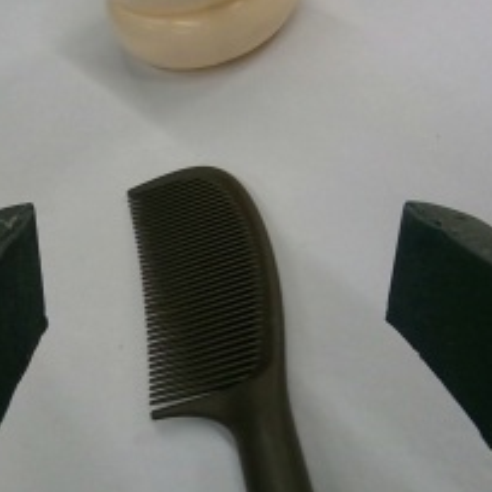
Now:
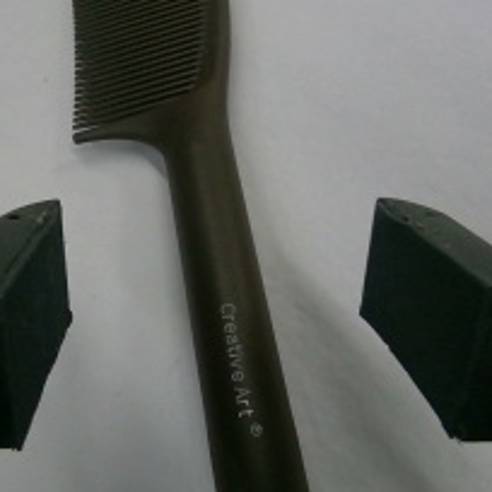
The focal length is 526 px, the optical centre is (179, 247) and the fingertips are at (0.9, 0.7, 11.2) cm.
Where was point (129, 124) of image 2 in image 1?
[198, 405]
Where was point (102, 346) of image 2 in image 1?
out of view
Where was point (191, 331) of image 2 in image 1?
out of view
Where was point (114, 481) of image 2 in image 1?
out of view
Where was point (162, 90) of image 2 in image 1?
[226, 376]
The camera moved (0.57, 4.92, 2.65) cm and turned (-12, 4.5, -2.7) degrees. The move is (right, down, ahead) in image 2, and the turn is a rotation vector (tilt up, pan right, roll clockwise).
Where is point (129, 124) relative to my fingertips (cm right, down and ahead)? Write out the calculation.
Match in image 1: (198, 405)
Lens distortion: small
With the camera's turn undone = (198, 405) rotated by (12, -4.5, 2.7) degrees = (152, 290)
Parallax in y = 290 − 124 = 166 px
Pixels from centre = 290 − 247 = 43 px
Depth = (focal length × move down − pixels from centre × move ahead) ÷ parallax = (526 × 4.92 − 43 × 2.65) ÷ 166 = (2587.92 − 113.95) ÷ 166 = 2473.97 ÷ 166 = 14.9 cm
Right of the camera = (x − centre x) × depth ÷ focal length = (129 − 179) × 14.9 ÷ 526 = -1.4 cm
Down from the camera = (y − centre y) × depth ÷ focal length = (124 − 247) × 14.9 ÷ 526 = -3.5 cm
From the fingertips = (right, down, depth) − fingertips = (-1.4, -3.5, 14.9) − (0.9, 0.7, 11.2) = (-2.3, -4.2, 3.7) cm
Is that point where the fingertips would close? no
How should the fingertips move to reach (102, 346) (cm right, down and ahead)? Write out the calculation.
Match in image 1: out of view, so can't triangulate
Estimated depth ≈ 13.5 cm
Right of the camera = (x − centre x) × depth ÷ focal length = (102 − 179) × 13.5 ÷ 526 = -2.0 cm
Down from the camera = (y − centre y) × depth ÷ focal length = (346 − 247) × 13.5 ÷ 526 = 2.5 cm
From the fingertips = (right, down, depth) − fingertips = (-2.0, 2.5, 13.5) − (0.9, 0.7, 11.2) = (-2.9, 1.8, 2.3) cm
Is that point where the fingertips would close? no
